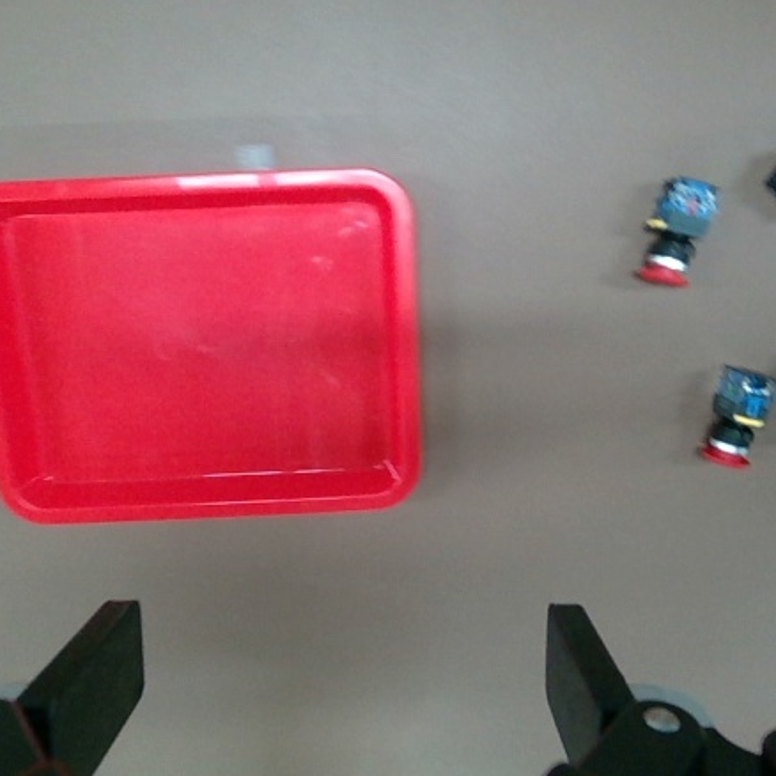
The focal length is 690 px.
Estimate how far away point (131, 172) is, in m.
0.512
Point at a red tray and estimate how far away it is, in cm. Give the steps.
Pixel: (197, 349)
Opposite edges: (181, 175), (194, 515)
Apparent span = sqrt((194 - 181)^2 + (515 - 175)^2) = 340 px
Real span: about 26.1 cm
Distance = focal length * real span / apparent span = 690 * 26.1 / 340 = 53.0 cm
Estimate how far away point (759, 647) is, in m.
0.618
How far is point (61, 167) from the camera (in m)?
0.509
